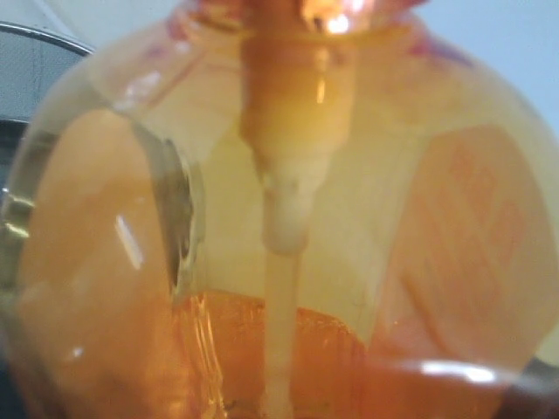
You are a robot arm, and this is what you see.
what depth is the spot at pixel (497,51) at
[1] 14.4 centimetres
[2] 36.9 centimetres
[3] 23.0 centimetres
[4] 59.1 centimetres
2
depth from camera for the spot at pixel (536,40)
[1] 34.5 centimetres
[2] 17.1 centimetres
1
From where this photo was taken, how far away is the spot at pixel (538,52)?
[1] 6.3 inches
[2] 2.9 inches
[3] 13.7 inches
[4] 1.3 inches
3
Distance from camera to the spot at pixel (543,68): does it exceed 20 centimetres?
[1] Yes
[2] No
1
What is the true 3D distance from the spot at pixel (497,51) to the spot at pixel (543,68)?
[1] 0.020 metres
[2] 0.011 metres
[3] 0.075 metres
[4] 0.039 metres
4
